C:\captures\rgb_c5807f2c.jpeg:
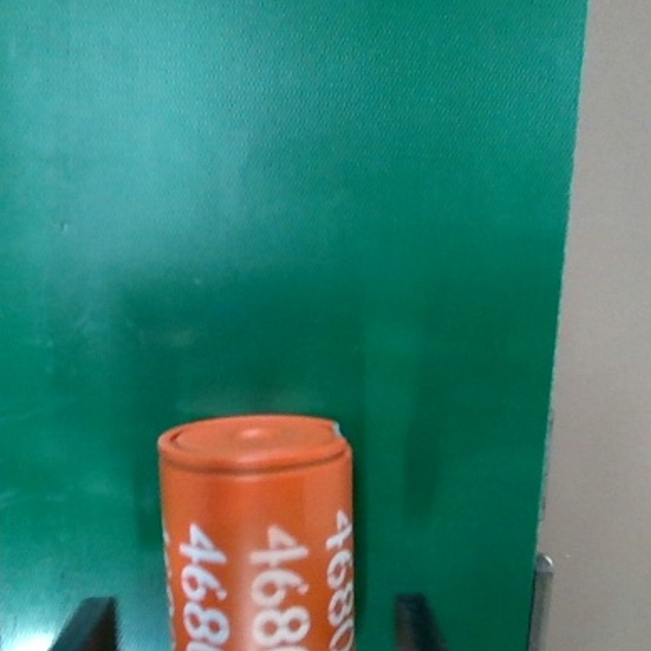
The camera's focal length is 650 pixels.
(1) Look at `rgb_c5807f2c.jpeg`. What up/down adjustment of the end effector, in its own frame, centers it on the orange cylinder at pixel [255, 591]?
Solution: Up: 2.0 cm
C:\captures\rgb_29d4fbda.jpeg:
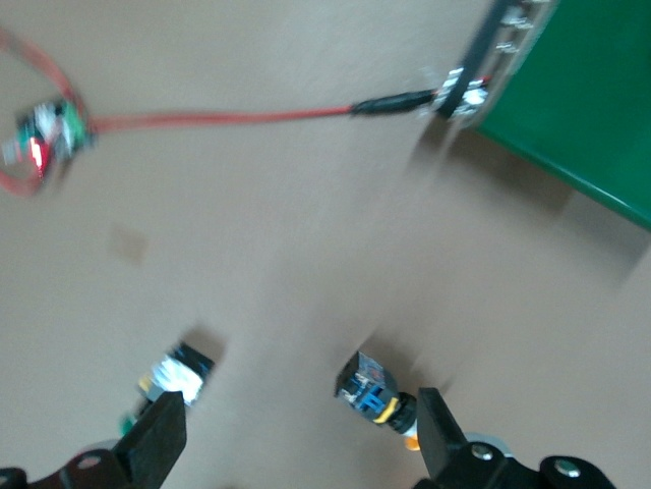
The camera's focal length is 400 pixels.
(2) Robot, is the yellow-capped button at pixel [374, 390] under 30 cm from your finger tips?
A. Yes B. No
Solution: A
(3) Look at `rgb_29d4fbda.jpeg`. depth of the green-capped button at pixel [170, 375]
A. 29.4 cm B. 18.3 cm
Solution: A
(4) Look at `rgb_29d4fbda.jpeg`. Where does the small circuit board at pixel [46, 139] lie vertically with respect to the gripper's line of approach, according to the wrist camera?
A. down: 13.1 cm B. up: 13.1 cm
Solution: B
